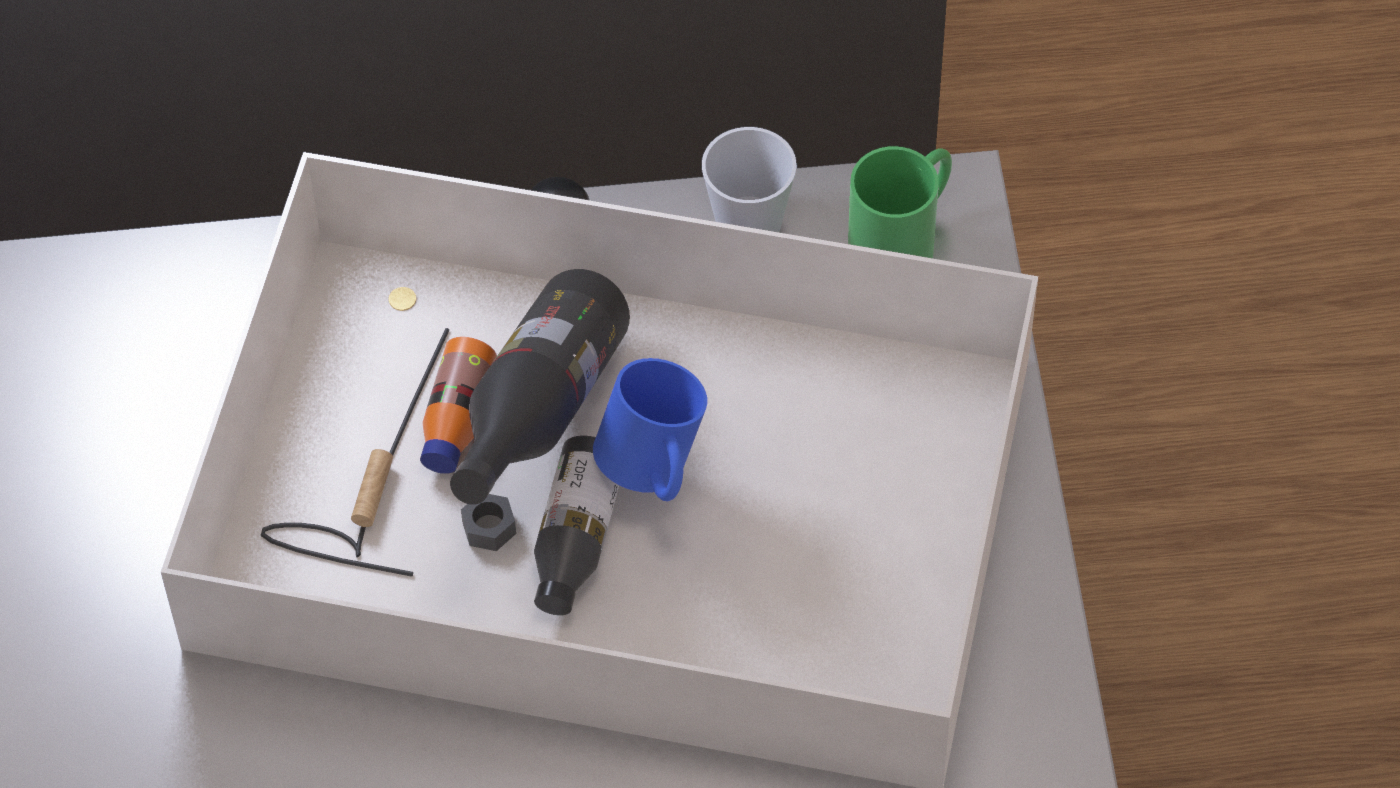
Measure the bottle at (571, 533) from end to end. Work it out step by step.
Real size ≈ 13.0 cm
Endpoints: (550, 613), (593, 456)
Size in pixels = √((593 − 550)² + (613 − 456)²) = 163 px
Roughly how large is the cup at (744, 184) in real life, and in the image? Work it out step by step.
Real size ≈ 8.6 cm
Endpoints: (738, 225), (755, 127)
Size in pixels = √((755 − 738)² + (225 − 127)²) = 99 px
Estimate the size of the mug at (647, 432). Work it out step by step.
Real size ≈ 10.5 cm
Endpoints: (629, 489), (671, 362)
Size in pixels = √((671 − 629)² + (489 − 362)²) = 134 px
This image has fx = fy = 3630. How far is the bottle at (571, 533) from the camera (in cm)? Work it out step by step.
Depth = focal length × real size / size in pixels = 3630 × 13.0 / 163 = 289.5 cm
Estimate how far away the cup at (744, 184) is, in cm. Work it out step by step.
Depth = focal length × real size / size in pixels = 3630 × 8.6 / 99 = 315.3 cm
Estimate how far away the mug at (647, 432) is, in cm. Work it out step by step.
Depth = focal length × real size / size in pixels = 3630 × 10.5 / 134 = 284.4 cm
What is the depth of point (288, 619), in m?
2.740
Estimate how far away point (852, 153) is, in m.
3.592
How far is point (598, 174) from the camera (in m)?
3.577
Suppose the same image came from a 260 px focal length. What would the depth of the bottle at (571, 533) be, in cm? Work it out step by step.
Depth = focal length × real size / size in pixels = 260 × 13.0 / 163 = 20.7 cm
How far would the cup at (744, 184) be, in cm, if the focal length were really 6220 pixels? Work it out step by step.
Depth = focal length × real size / size in pixels = 6220 × 8.6 / 99 = 540.3 cm
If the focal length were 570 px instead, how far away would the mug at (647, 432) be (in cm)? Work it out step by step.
Depth = focal length × real size / size in pixels = 570 × 10.5 / 134 = 44.7 cm
